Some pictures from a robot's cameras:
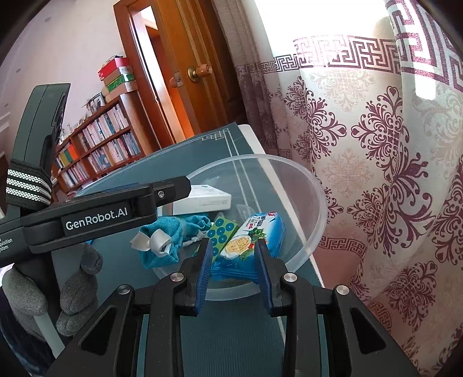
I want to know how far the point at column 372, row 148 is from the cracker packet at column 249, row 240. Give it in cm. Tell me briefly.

Around 23.8 centimeters, point to point.

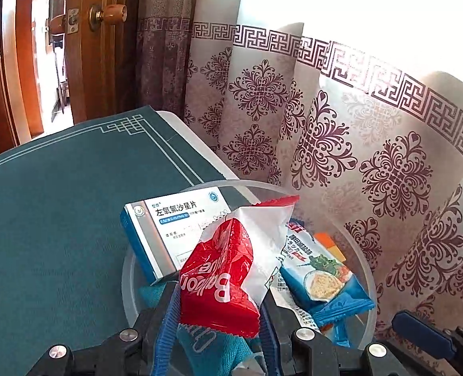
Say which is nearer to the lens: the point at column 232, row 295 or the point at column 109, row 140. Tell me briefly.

The point at column 232, row 295 is nearer the lens.

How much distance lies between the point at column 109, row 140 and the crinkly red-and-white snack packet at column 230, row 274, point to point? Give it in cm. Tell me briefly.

~35.6 centimeters

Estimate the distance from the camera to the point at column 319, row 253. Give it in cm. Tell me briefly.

Close to 17.5 centimeters.

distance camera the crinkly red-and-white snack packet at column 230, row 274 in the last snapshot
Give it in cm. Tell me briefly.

About 8.9 centimeters.

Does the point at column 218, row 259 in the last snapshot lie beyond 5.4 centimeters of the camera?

Yes.

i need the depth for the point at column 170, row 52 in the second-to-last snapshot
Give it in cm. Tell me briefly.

Depth: 44.1 centimeters.

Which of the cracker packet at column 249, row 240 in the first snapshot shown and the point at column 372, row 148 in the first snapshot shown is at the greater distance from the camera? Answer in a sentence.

The point at column 372, row 148 in the first snapshot shown is further.

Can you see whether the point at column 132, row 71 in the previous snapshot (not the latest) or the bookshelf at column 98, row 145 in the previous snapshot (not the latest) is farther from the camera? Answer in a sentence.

It would be the bookshelf at column 98, row 145 in the previous snapshot (not the latest).

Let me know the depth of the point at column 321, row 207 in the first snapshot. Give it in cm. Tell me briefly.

Somewhere near 16.7 centimeters.

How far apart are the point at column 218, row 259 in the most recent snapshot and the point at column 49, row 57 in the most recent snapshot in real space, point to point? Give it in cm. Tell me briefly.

roughly 299.2 centimeters

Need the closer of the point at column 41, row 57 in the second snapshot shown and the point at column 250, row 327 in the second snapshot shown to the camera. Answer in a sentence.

The point at column 250, row 327 in the second snapshot shown is closest.

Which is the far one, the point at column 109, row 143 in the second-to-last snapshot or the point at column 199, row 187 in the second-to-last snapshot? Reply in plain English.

Farther: the point at column 109, row 143 in the second-to-last snapshot

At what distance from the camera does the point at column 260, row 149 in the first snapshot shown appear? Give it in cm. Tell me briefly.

That's 36.8 centimeters.

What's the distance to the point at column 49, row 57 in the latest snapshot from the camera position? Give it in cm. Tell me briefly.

About 183.6 centimeters from the camera.

